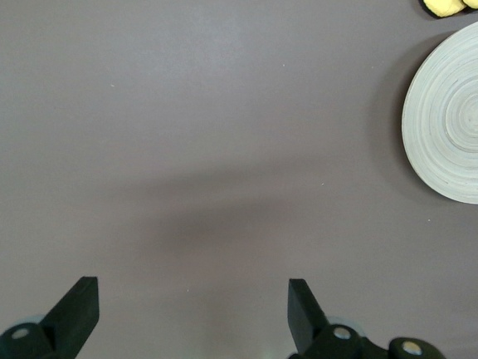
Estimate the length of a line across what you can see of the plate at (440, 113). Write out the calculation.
True span ≈ 24.7 cm
Edge pixels: (439, 44), (439, 193)
Span in the image = 193 − 44 = 149 px
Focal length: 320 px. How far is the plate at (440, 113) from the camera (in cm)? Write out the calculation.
Depth = focal length × true span ÷ span in the image = 320 × 24.7 ÷ 149 = 53.0 cm
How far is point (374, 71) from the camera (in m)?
0.525
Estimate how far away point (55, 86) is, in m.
0.520
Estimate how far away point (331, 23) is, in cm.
50.9
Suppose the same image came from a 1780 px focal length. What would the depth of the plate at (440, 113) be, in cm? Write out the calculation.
Depth = focal length × true span ÷ span in the image = 1780 × 24.7 ÷ 149 = 295.1 cm
